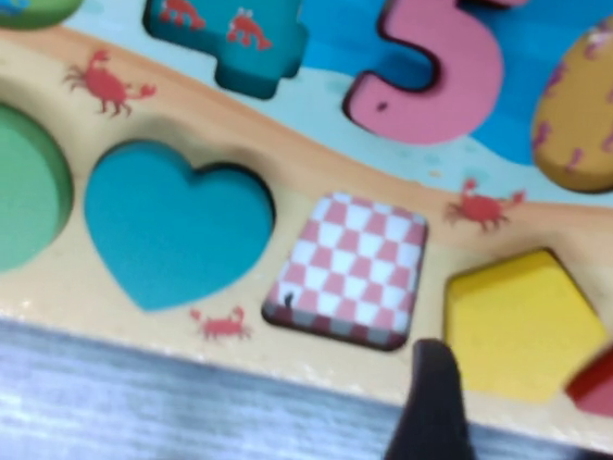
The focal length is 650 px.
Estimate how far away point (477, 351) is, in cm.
15.1
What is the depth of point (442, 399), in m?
0.09
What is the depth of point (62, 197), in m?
0.13
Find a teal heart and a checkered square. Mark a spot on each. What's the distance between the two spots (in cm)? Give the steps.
Teal heart: at (177, 231), depth ≈ 13.3 cm
Checkered square: at (346, 285), depth ≈ 14.6 cm
Gap in the image plane ≈ 3.7 cm
Depth gap = 14.6 - 13.3 = 1.3 cm
Straight-line distance = √(gap in the image plane² + depth gap²) = √(3.7² + 1.3²) = 3.9 cm
